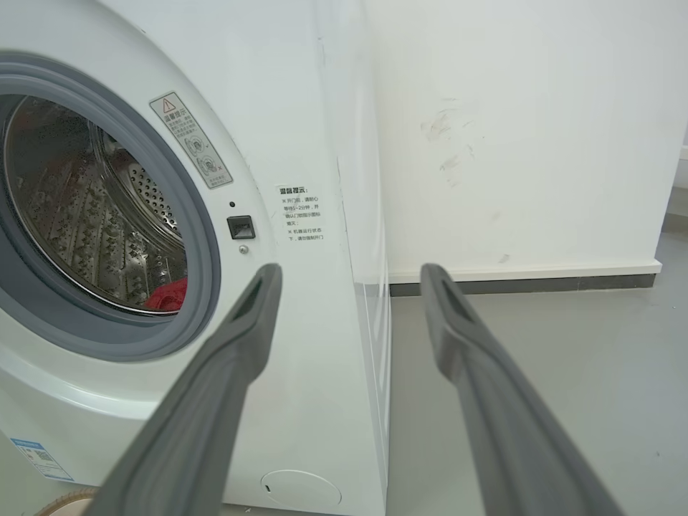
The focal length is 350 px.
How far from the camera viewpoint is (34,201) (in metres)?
0.595

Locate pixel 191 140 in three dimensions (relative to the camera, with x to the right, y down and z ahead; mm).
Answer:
(-127, -98, 292)

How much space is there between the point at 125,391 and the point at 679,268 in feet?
4.352

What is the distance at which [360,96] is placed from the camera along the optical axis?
43.4cm

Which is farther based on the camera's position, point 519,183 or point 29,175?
point 519,183

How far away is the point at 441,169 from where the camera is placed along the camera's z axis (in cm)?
85.6

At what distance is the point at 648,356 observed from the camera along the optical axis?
0.716 m

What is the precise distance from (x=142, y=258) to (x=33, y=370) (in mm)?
306

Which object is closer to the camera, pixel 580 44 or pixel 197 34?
pixel 197 34

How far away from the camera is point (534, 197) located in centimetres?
84.4

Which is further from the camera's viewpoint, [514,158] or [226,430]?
[514,158]

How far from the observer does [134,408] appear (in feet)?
1.539

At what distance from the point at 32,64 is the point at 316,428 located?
451 millimetres

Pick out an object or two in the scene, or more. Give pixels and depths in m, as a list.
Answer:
- dark skirting (519, 284): 0.946 m

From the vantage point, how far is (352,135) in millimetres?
338

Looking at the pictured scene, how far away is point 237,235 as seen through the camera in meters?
0.329

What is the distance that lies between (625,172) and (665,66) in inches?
8.77

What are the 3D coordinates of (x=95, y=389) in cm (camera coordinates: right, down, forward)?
(-34.0, 18.0, 47.8)
